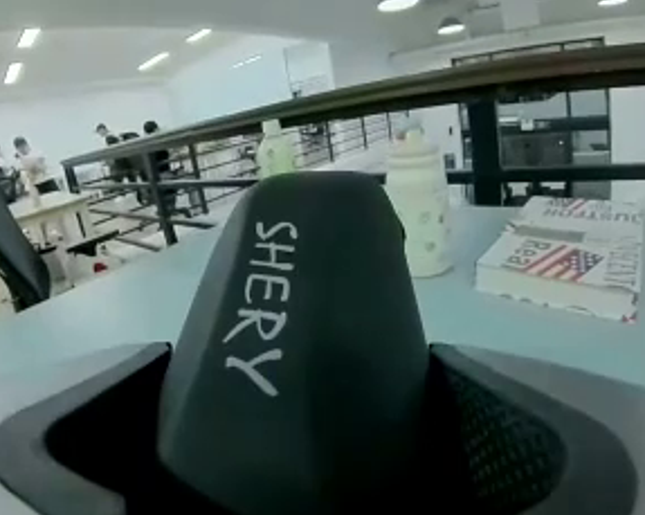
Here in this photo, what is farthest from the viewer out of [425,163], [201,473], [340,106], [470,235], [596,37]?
[596,37]

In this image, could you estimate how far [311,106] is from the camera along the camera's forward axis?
0.79 meters

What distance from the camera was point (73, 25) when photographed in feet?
6.89

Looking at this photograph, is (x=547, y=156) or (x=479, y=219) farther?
(x=547, y=156)

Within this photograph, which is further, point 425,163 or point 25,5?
point 25,5

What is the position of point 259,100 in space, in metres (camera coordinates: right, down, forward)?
(-1.191, -2.955, 5.874)

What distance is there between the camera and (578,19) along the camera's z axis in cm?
456.6

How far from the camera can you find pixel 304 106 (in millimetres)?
804

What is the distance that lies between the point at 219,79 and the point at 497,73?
6783 millimetres

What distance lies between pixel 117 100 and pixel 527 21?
8282mm

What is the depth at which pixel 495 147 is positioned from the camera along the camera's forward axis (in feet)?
2.17

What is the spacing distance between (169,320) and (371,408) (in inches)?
15.62

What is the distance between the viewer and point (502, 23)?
5143mm

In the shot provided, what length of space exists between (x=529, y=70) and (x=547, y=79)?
3.8cm

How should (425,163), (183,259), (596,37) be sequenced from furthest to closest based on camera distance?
1. (596,37)
2. (183,259)
3. (425,163)

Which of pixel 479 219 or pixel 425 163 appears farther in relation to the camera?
pixel 479 219

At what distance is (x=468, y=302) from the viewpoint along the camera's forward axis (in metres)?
0.36

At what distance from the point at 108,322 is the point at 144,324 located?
2.58 inches

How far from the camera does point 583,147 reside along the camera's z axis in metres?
6.51

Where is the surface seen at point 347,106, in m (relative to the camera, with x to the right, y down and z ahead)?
(0.063, -0.354, 0.751)

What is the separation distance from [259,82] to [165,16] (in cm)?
314.0

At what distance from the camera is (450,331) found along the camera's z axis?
0.33 m

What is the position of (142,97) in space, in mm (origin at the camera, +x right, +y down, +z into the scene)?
(-4040, -3424, 6369)
